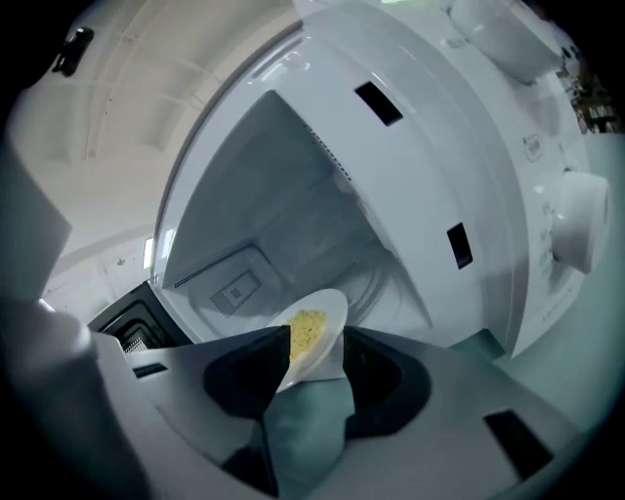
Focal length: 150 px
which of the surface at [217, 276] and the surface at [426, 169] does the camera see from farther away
surface at [217, 276]
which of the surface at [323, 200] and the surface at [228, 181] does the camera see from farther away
surface at [323, 200]
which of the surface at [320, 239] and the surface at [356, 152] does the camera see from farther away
surface at [320, 239]
